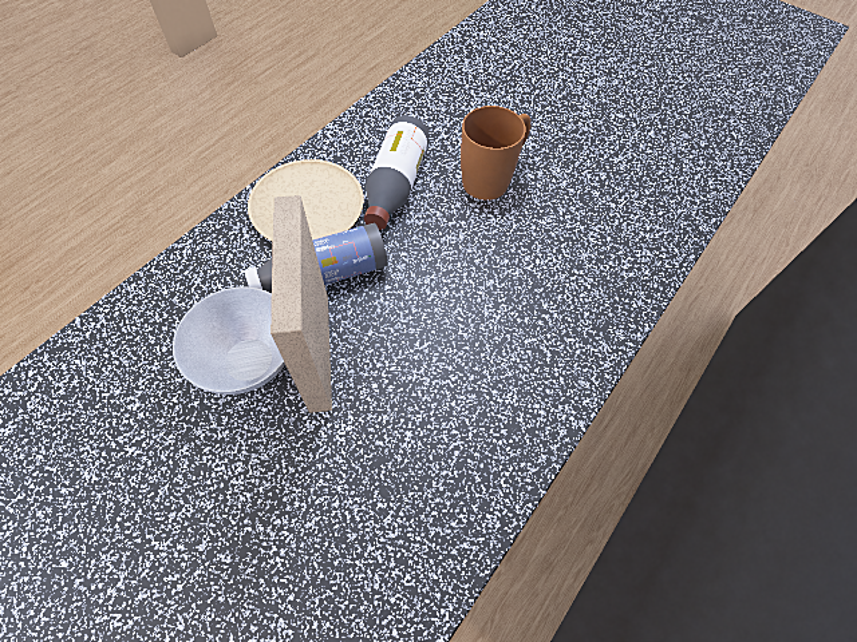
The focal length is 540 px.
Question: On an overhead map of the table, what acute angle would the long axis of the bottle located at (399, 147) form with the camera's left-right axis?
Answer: 76 degrees

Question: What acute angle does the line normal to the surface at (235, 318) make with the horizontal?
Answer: 37 degrees

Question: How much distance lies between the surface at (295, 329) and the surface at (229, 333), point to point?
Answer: 8.8 in

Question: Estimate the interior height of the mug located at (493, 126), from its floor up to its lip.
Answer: 3.6 in

